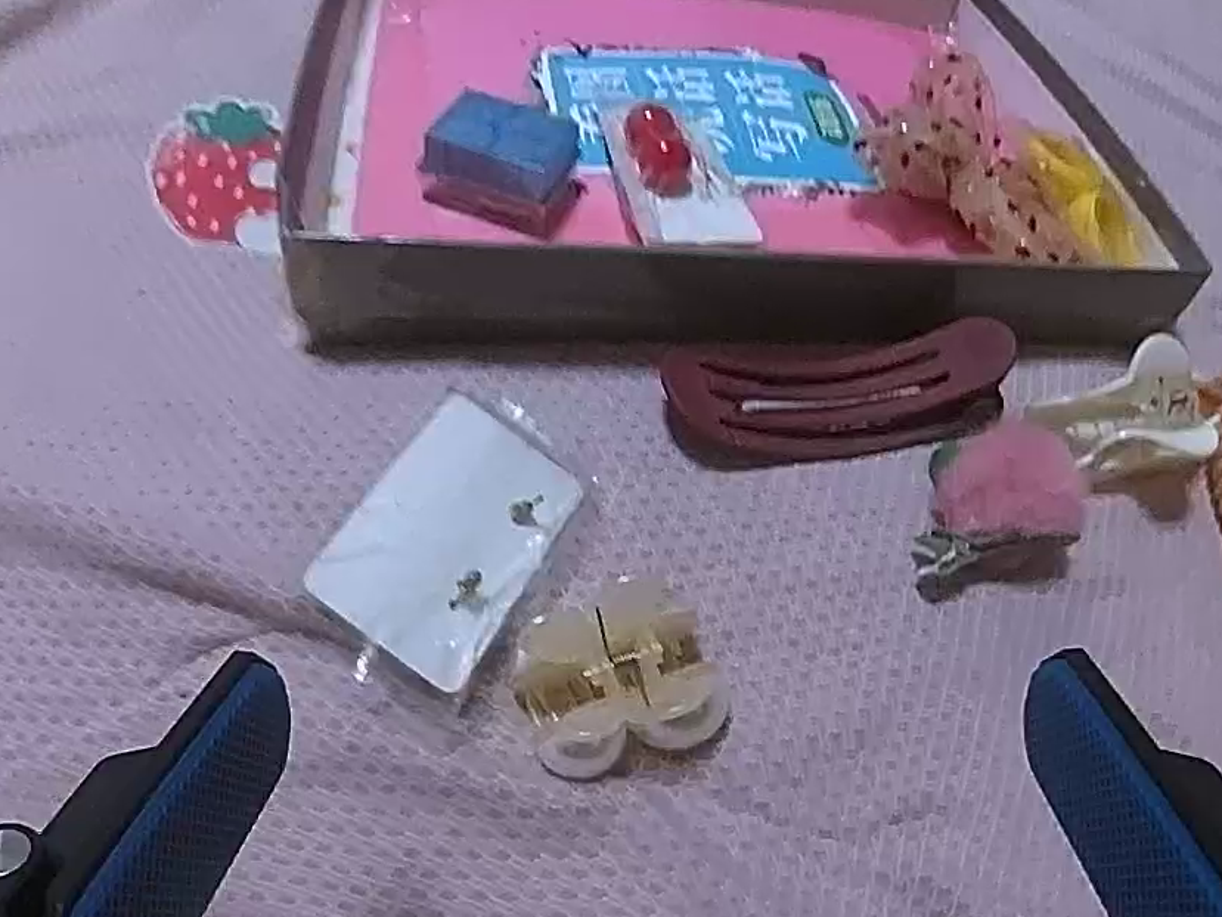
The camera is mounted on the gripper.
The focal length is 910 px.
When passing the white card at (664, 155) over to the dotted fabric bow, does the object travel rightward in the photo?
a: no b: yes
b
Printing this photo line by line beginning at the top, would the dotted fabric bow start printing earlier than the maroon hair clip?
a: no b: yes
b
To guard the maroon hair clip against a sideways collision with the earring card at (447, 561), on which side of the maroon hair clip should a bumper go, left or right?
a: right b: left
b
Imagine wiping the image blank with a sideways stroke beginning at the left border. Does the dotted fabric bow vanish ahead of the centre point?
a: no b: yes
a
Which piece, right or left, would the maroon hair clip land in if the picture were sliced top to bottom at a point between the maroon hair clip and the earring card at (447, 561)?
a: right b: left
a
